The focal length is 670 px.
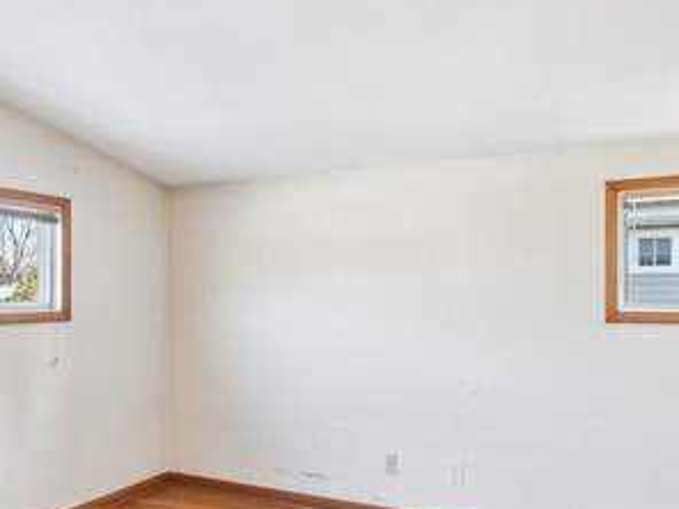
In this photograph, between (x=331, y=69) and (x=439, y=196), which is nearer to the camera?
(x=331, y=69)

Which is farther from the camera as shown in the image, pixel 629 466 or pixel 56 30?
pixel 629 466

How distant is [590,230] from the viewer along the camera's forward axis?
3.86 meters

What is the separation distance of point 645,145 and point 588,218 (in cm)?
44

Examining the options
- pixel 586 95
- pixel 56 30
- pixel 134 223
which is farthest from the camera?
pixel 134 223

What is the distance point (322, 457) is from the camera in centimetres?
432

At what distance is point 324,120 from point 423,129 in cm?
52

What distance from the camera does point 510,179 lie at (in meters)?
4.03

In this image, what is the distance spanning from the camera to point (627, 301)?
3.85 m

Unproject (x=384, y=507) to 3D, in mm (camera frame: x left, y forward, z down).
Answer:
(-256, 4125, 1579)

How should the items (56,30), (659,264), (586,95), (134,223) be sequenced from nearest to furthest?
(56,30), (586,95), (659,264), (134,223)

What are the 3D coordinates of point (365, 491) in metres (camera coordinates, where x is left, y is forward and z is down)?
(-0.15, 4.19, 1.51)

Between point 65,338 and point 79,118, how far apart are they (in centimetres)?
130

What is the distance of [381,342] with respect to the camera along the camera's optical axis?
13.9 ft

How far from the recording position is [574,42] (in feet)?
9.20

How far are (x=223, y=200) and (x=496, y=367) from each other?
2143mm

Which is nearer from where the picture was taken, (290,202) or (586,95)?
(586,95)

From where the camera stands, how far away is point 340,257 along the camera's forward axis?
14.4 ft

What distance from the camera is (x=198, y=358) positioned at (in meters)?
4.74

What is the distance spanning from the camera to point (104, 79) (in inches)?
124

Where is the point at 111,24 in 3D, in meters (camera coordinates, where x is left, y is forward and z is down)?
(0.93, 2.66, -0.93)

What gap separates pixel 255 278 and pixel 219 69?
184 cm

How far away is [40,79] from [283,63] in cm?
123
